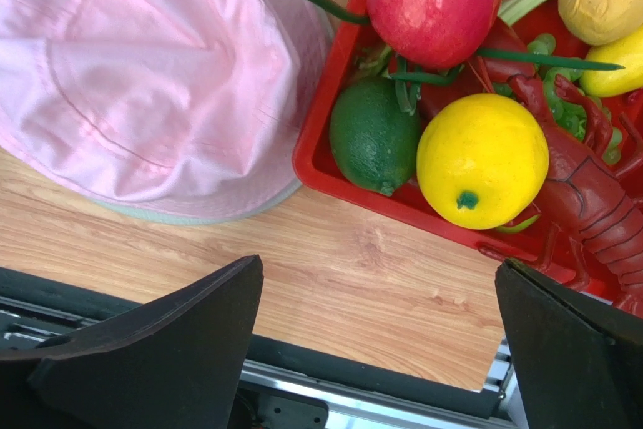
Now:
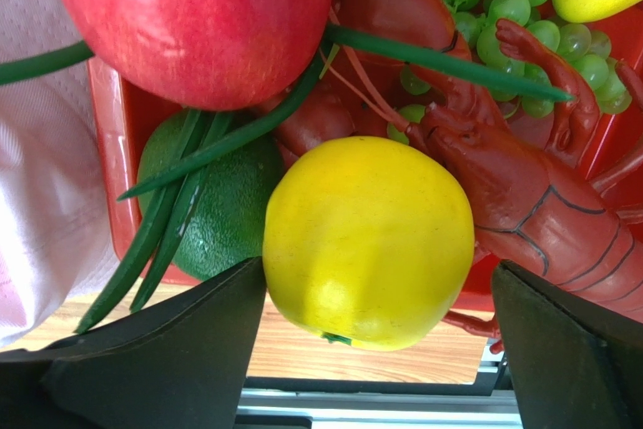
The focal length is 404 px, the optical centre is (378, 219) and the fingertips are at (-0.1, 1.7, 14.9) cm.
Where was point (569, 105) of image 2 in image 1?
[596, 122]
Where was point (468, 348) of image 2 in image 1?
[482, 351]
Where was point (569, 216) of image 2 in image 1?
[598, 176]
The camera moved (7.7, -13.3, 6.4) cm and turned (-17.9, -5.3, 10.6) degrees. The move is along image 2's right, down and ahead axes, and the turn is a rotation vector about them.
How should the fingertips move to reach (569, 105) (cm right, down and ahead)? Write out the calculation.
Same point in image 1: (596, 122)
Lens distortion: small
With the camera's turn undone = (596, 122) rotated by (17.9, 5.3, -10.6) degrees = (648, -93)
Parallax in y = -93 − 105 = -198 px
Pixels from centre = -93 − 219 = -312 px
Depth = (focal length × move down − pixels from centre × move ahead) ÷ parallax = (404 × (-13.3) − (-312) × 6.4) ÷ (-198) = (-5373.2 − (-1996.8)) ÷ (-198) = -3376.4 ÷ (-198) = 17.1 cm
Right of the camera = (x − centre x) × depth ÷ focal length = (569 − 378) × 17.1 ÷ 404 = 8.1 cm
Down from the camera = (y − centre y) × depth ÷ focal length = (105 − 219) × 17.1 ÷ 404 = -4.8 cm
Offset = (right, down, depth) − fingertips = (8.1, -4.8, 17.1) − (-0.1, 1.7, 14.9) = (8.2, -6.5, 2.2) cm
Between the fingers? no
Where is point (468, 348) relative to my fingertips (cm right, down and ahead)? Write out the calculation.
Same point in image 1: (482, 351)
Lens distortion: small
With the camera's turn undone = (482, 351) rotated by (17.9, 5.3, -10.6) degrees = (528, 199)
Parallax in y = 199 − 348 = -149 px
Pixels from centre = 199 − 219 = -20 px
Depth = (focal length × move down − pixels from centre × move ahead) ÷ parallax = (404 × (-13.3) − (-20) × 6.4) ÷ (-149) = (-5373.2 − (-128)) ÷ (-149) = -5245.2 ÷ (-149) = 35.2 cm
Right of the camera ≈ 7.9 cm
Down from the camera ≈ 11.4 cm
Offset = (right, down, depth) − fingertips = (7.9, 11.4, 35.2) − (-0.1, 1.7, 14.9) = (8.0, 9.7, 20.3) cm
Between the fingers? no
